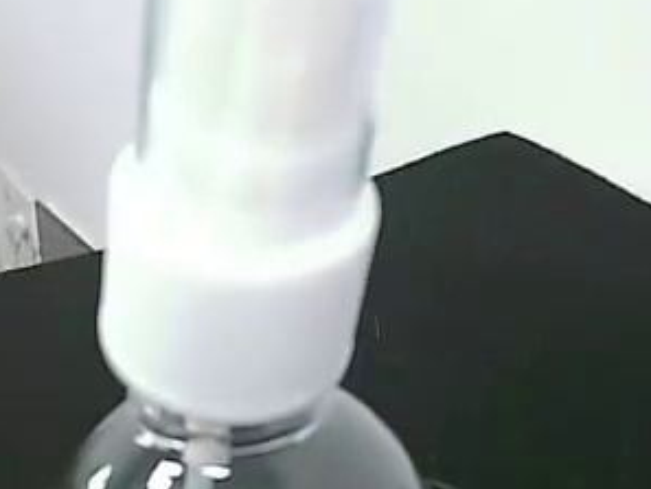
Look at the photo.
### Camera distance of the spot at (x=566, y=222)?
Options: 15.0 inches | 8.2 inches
15.0 inches

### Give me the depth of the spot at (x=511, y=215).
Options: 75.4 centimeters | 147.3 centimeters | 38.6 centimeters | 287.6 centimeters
38.6 centimeters

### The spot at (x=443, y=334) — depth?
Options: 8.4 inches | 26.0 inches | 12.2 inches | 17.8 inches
12.2 inches

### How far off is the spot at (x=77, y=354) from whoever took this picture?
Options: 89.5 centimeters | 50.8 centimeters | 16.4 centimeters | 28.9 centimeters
28.9 centimeters

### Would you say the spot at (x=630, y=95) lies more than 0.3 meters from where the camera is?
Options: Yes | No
Yes

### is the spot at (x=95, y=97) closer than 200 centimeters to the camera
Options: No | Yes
Yes

